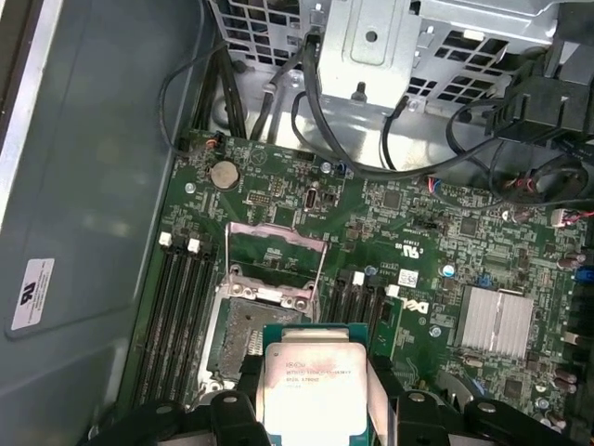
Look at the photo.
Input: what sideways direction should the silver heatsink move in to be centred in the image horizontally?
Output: left
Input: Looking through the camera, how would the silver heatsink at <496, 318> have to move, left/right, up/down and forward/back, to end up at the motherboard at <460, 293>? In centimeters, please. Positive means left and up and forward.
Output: +1.9, +1.5, +1.2
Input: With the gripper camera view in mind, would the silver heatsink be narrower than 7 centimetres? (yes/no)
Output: yes
